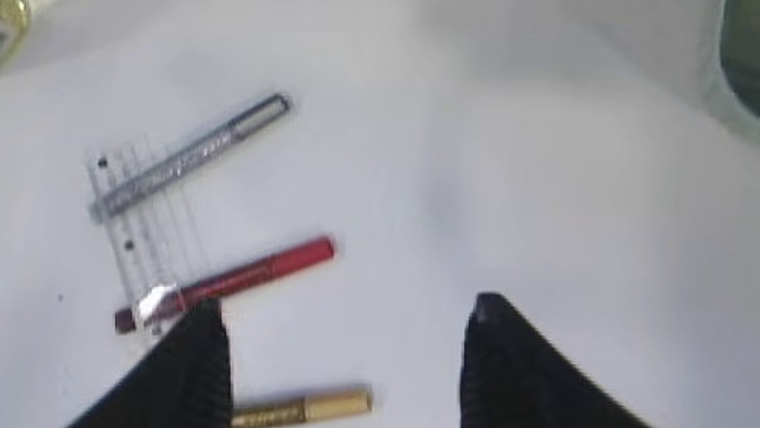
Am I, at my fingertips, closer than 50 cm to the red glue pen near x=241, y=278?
yep
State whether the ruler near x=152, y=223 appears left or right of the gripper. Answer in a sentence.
I'd say left.
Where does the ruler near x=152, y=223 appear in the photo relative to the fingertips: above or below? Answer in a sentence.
In the photo, the ruler near x=152, y=223 is above the fingertips.
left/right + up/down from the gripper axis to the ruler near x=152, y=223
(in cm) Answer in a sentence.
Move the gripper 10.2 cm left and 13.2 cm down.
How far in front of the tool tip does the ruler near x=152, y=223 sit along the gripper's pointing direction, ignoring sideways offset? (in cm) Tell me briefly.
Roughly 26.9 cm ahead of the tips.
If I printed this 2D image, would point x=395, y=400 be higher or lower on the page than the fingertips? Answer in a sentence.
Point x=395, y=400 is lower in the 2D image.
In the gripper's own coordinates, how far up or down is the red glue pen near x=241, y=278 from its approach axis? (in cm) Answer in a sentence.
Go 14.5 cm down.
